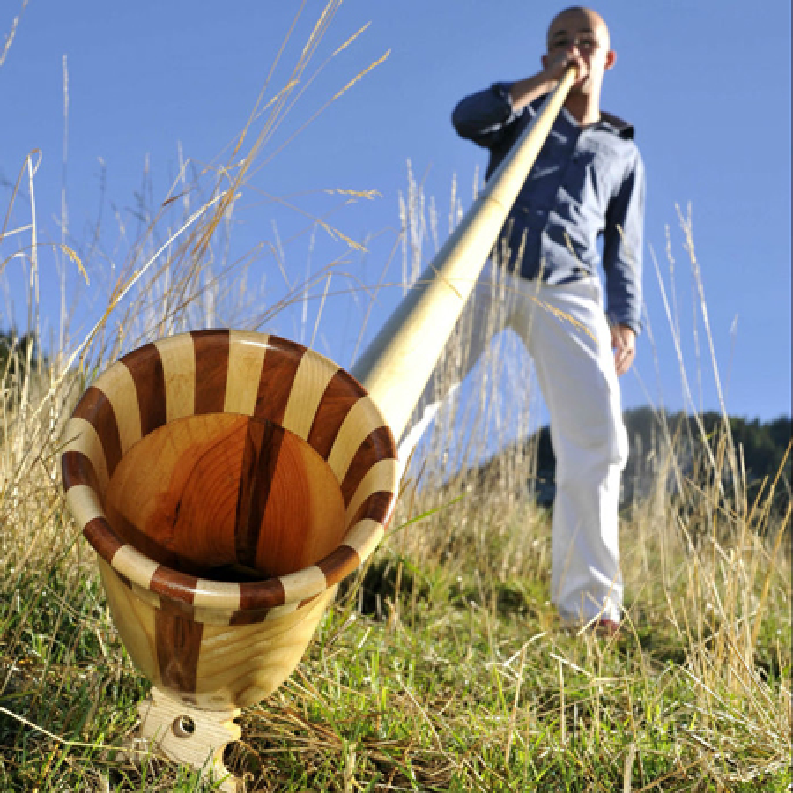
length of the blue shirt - 0.81 metres.
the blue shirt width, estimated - 0.46 metres.
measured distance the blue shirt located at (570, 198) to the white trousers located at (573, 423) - 0.67 metres.
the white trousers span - 0.92 metres.
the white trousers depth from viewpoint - 3.42 metres.
